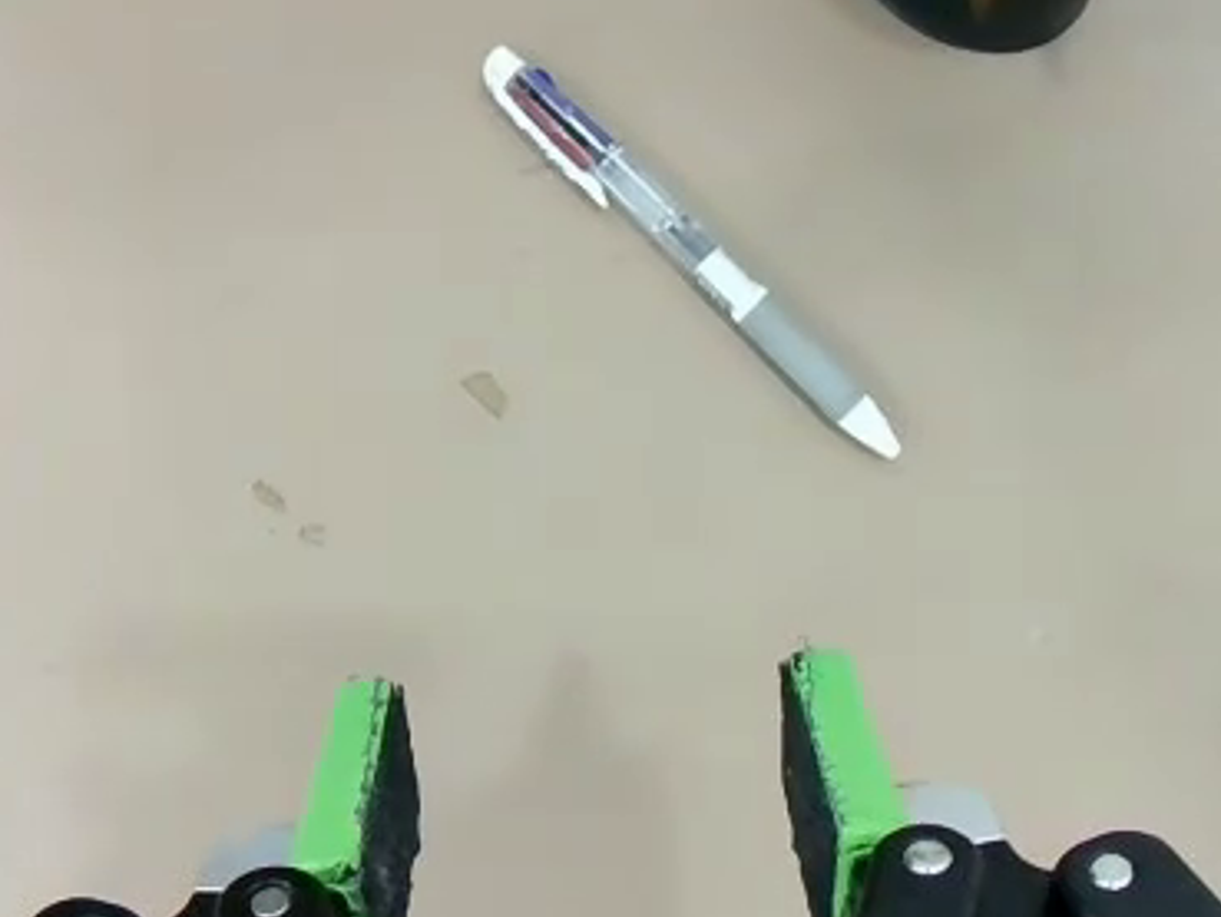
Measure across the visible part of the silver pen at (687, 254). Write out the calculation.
Actual size ≈ 14.3 cm
Opposite edges: (489, 56), (892, 458)
Size in pixels = sqrt((892 - 489)^2 + (458 - 56)^2) = 569 px
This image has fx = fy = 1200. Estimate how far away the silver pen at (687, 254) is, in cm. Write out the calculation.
Depth = focal length * actual size / size in pixels = 1200 * 14.3 / 569 = 30.2 cm
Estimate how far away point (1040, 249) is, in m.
0.302
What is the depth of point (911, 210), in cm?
30.2
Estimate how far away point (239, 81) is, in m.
0.302
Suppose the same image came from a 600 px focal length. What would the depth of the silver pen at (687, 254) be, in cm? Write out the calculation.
Depth = focal length * actual size / size in pixels = 600 * 14.3 / 569 = 15.1 cm
